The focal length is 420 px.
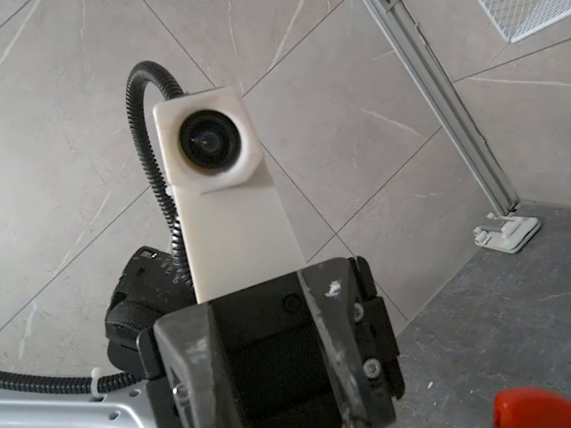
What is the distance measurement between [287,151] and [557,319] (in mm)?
465

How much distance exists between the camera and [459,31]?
1.985ft

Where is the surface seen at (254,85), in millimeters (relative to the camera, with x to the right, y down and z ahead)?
(-41, -183, 697)

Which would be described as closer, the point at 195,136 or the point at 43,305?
the point at 195,136

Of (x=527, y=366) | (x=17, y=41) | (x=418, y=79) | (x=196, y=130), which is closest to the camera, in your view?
(x=196, y=130)

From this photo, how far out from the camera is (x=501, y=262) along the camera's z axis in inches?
23.67

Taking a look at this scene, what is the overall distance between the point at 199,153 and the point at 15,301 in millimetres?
643

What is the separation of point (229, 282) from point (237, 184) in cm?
3.6

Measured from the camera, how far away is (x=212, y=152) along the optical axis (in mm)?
168

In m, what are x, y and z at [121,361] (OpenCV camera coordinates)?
(-0.094, 0.083, 0.256)

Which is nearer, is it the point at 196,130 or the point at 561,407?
the point at 561,407

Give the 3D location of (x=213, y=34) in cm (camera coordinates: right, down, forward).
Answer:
(-9.8, -24.4, 68.6)

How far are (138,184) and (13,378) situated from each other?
15.84 inches

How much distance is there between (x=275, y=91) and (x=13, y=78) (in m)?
0.35

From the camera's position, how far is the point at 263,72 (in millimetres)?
698

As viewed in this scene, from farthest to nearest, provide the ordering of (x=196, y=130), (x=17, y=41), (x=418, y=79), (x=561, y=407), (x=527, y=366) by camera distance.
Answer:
(x=418, y=79), (x=17, y=41), (x=527, y=366), (x=196, y=130), (x=561, y=407)

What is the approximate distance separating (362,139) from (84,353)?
0.55 m

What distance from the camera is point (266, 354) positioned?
0.16 m

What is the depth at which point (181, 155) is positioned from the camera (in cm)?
16.7

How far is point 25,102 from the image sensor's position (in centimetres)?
66.4

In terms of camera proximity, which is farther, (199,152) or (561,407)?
(199,152)

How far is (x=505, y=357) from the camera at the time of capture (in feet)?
1.50

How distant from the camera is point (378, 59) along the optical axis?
71.6cm
